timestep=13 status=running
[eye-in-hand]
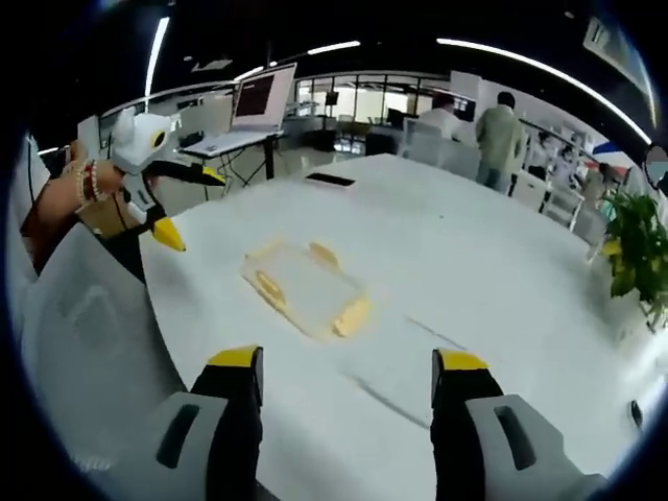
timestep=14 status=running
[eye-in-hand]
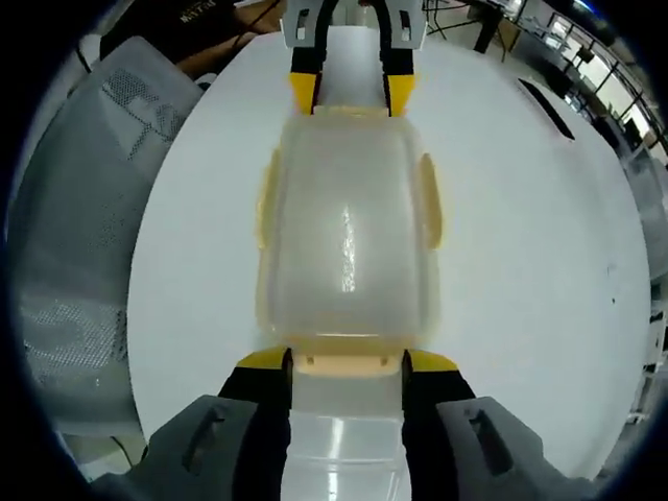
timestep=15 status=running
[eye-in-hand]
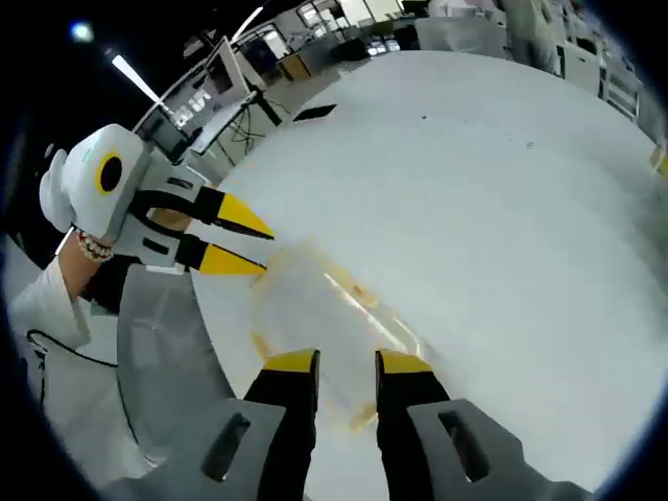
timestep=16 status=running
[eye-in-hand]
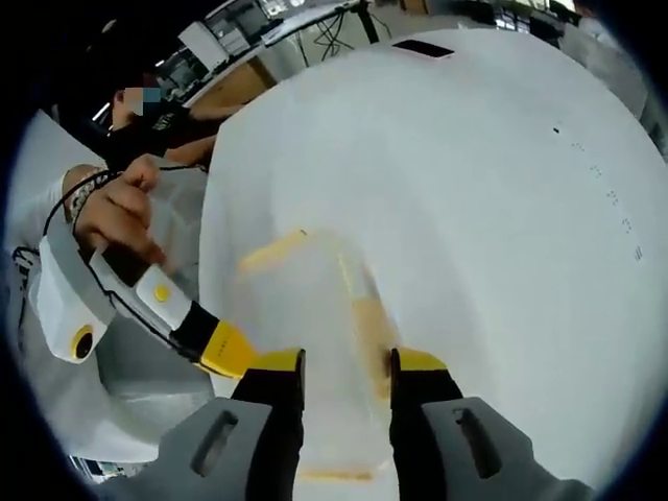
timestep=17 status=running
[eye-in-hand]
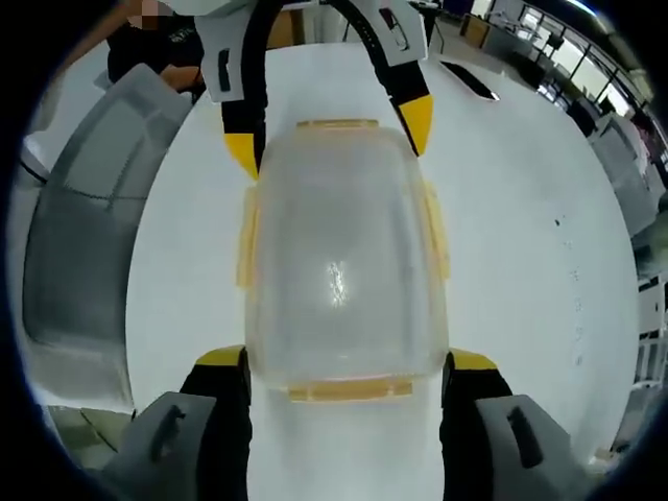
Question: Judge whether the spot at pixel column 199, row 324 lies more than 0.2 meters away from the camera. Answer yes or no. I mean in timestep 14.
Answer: no

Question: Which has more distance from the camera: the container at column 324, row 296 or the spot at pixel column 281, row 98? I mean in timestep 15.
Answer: spot at pixel column 281, row 98

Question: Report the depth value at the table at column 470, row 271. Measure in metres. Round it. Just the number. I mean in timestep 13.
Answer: 0.35

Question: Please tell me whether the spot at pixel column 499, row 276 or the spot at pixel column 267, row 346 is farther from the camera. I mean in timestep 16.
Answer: spot at pixel column 267, row 346

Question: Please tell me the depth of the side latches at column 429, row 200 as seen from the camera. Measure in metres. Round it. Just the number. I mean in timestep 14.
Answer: 0.15

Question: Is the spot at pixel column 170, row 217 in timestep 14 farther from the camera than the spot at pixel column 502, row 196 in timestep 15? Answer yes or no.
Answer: no

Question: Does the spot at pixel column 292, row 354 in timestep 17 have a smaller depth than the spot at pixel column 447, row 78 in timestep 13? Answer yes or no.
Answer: yes

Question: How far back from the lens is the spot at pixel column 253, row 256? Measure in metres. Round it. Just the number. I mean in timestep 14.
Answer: 0.14

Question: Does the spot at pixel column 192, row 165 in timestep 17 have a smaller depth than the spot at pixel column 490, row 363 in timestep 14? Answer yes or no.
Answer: no

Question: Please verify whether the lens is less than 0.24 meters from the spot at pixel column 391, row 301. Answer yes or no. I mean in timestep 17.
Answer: yes

